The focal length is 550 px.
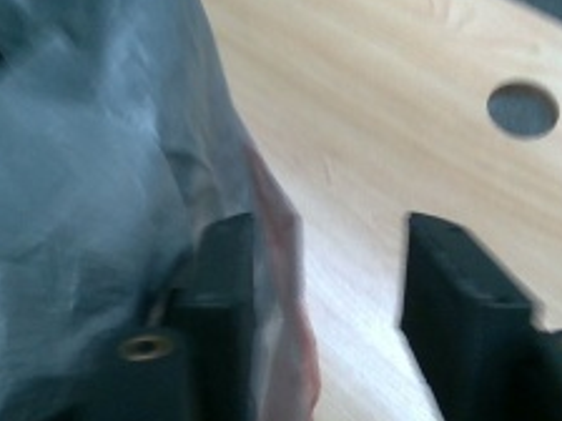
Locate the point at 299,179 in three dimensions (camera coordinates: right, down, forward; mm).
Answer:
(13, -22, 382)

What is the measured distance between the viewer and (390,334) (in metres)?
0.333

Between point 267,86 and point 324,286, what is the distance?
0.535 feet

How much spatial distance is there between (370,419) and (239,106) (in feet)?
0.778

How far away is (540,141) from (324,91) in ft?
0.516

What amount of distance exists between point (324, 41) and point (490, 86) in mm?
130

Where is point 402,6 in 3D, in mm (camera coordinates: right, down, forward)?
(97, -164, 441)

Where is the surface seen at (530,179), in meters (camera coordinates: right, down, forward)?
(0.170, -0.021, 0.371)

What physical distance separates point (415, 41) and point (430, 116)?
69 millimetres

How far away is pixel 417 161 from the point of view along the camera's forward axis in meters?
0.382

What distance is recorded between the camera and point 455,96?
0.402 m

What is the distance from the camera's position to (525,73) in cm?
40.6

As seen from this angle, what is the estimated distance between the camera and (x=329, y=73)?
1.371 feet

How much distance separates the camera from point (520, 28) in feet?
1.391

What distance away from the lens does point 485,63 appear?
412 millimetres

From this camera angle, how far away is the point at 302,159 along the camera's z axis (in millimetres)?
388

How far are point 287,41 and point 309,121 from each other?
0.253 ft

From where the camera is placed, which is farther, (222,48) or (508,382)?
(222,48)

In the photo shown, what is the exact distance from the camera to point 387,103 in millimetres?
403
